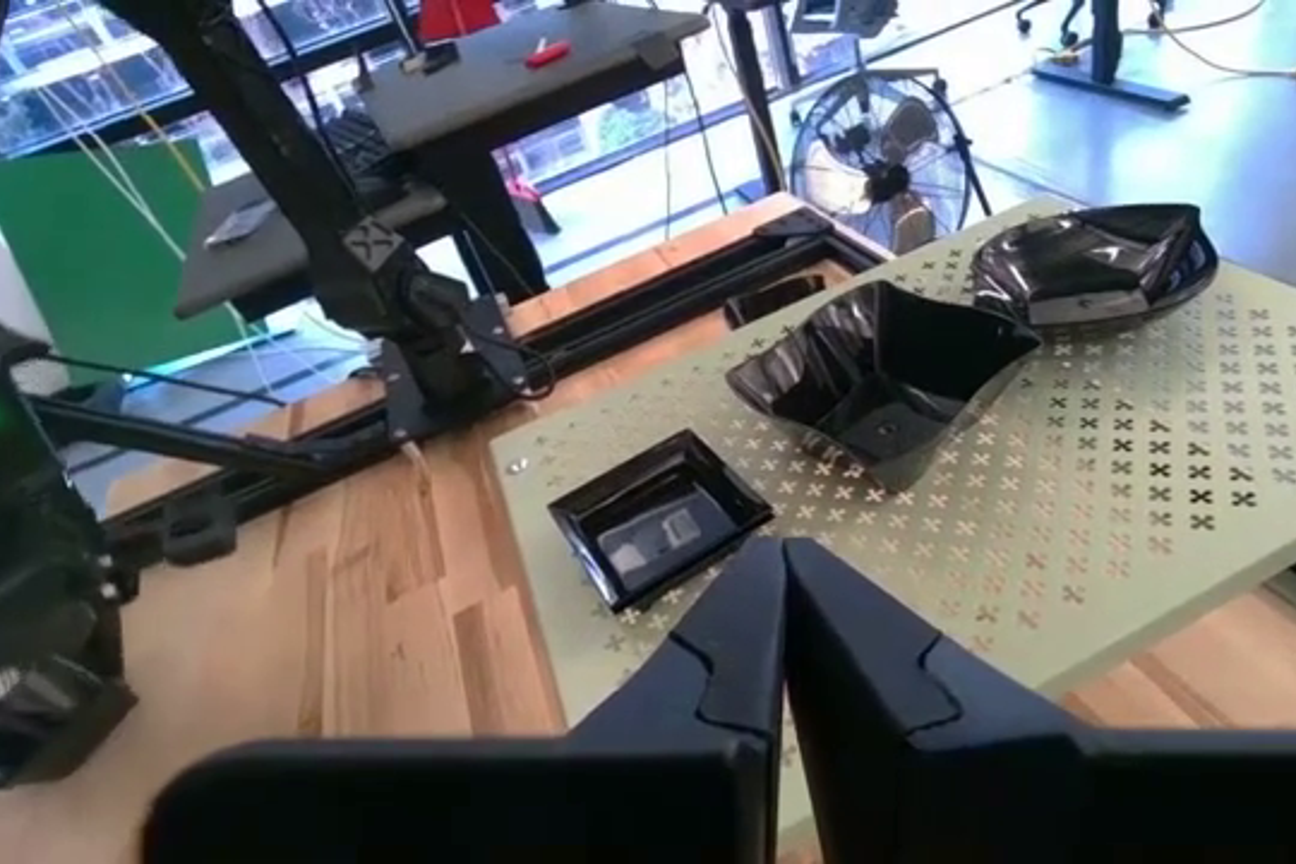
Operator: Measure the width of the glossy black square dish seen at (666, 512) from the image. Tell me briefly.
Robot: The glossy black square dish seen at (666, 512): about 63 millimeters.
